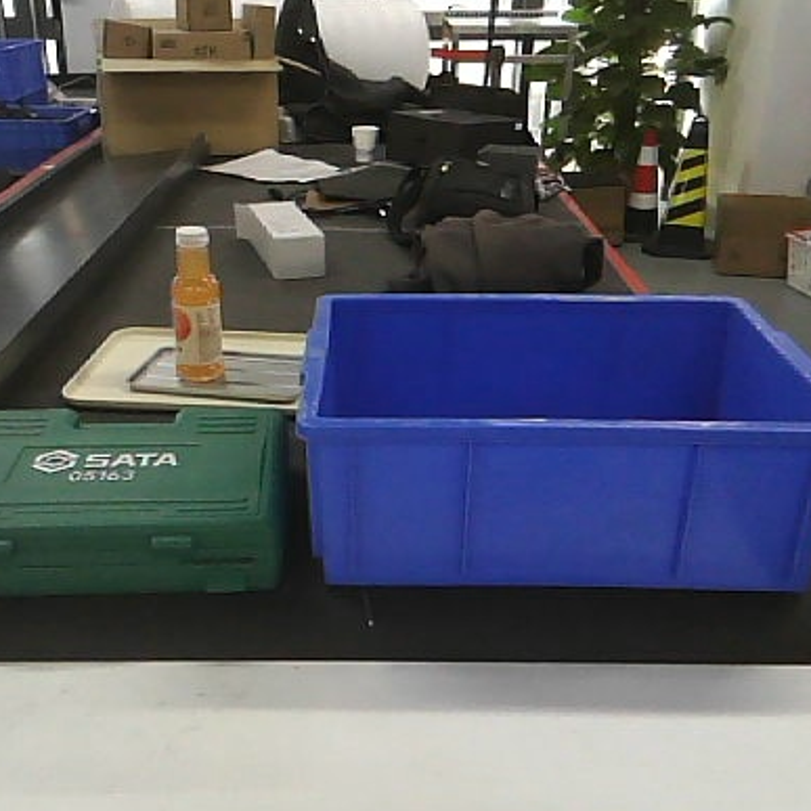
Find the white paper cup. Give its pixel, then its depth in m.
(363, 139), 2.679 m
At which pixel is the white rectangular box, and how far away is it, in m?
(292, 248), 1.765 m
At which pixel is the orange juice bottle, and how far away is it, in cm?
(198, 294), 132.6 cm
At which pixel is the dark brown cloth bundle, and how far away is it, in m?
(478, 252), 1.572 m
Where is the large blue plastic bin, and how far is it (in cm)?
(451, 441), 86.3 cm
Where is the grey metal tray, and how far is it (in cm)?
(248, 378), 137.5 cm
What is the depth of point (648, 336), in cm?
115.8
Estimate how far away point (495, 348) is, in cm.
118.2
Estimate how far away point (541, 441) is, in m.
0.857
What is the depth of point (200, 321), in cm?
133.0
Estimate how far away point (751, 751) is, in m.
0.822
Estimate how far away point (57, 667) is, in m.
0.917
